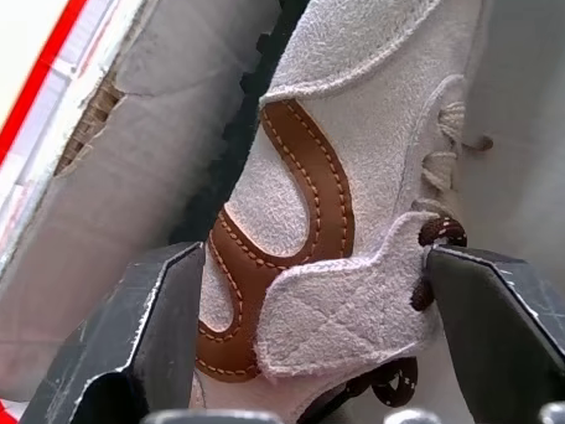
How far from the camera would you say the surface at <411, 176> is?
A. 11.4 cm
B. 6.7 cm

A

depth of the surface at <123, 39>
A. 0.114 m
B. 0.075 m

A

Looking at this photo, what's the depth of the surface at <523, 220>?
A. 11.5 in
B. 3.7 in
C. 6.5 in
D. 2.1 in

C

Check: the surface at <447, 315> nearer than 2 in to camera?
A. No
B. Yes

A

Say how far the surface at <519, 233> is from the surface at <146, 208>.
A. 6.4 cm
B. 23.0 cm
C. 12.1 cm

C

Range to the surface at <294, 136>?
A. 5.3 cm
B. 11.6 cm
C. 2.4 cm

B

